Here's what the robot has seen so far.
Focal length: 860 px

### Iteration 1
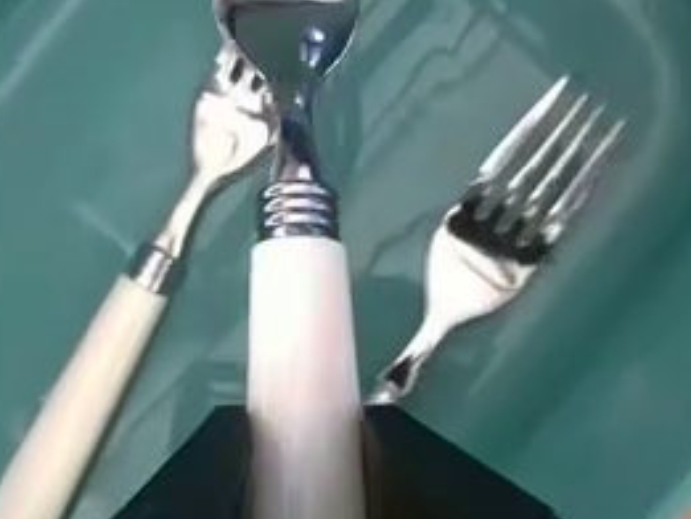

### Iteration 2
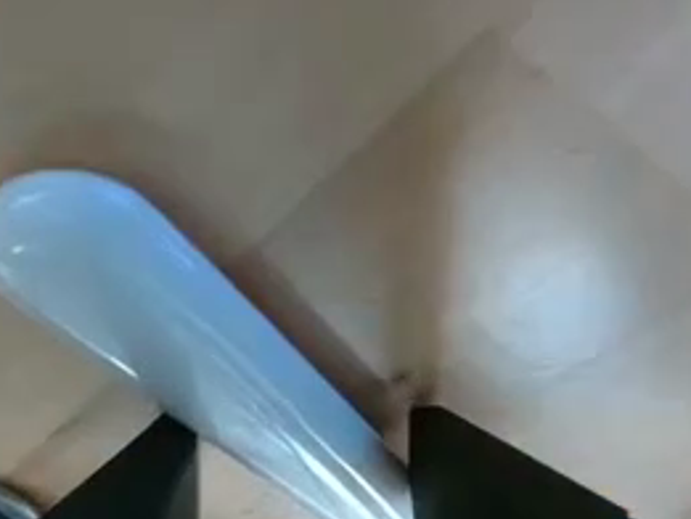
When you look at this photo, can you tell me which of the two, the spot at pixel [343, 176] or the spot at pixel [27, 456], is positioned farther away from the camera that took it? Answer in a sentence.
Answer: The spot at pixel [27, 456] sits farther back.
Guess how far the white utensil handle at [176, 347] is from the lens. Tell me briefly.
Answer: 93 mm, roughly.
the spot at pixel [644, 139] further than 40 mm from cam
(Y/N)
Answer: Y

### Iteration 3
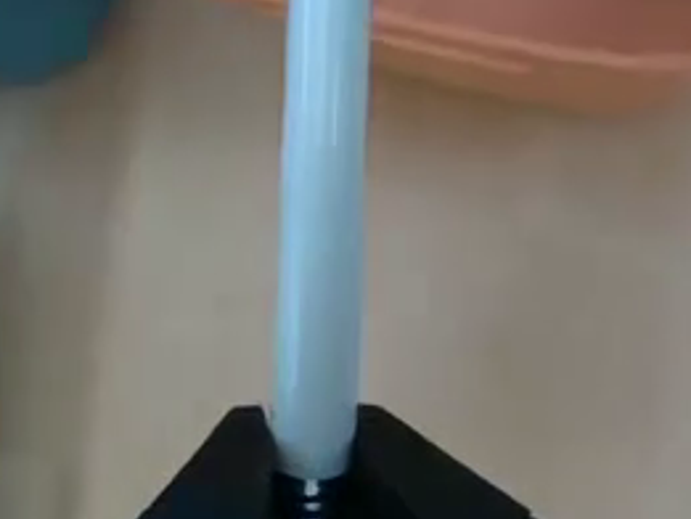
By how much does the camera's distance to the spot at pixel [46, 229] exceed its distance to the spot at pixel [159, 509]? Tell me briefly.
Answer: Roughly 251 mm farther from the camera.
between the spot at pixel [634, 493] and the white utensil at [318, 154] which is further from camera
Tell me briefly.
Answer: Farther: the spot at pixel [634, 493]
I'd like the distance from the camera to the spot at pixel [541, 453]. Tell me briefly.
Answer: 285 mm or so.

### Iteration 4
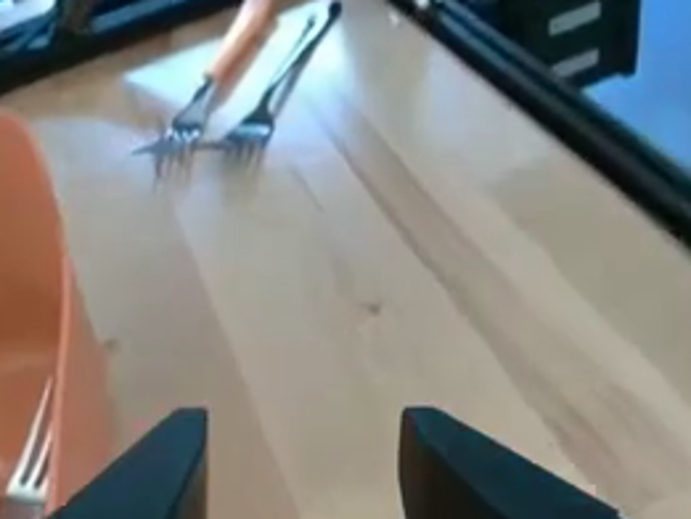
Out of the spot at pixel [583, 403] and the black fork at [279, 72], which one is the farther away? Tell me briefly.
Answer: Looks like the black fork at [279, 72].
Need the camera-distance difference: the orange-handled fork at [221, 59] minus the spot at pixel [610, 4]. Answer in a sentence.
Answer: Depth difference is -182 mm.
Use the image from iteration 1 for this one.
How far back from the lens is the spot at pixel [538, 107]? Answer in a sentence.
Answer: Its depth is about 207 mm.
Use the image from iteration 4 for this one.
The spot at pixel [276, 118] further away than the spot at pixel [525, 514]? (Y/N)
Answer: Y
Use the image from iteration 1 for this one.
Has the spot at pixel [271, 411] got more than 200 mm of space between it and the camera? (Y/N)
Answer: N
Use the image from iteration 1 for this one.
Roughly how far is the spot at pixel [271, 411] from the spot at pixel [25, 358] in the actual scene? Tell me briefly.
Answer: ~122 mm
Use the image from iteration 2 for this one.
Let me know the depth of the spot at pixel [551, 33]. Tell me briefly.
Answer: Somewhere near 81 mm.
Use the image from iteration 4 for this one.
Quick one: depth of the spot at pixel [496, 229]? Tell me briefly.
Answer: Looks like 405 mm.
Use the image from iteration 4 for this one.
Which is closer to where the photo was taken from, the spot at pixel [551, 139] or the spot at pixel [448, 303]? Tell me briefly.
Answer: Closer: the spot at pixel [448, 303]
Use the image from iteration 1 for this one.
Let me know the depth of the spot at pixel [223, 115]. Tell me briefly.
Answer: 206 mm, roughly.
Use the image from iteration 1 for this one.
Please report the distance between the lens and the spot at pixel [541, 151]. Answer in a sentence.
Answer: It's 205 mm away.
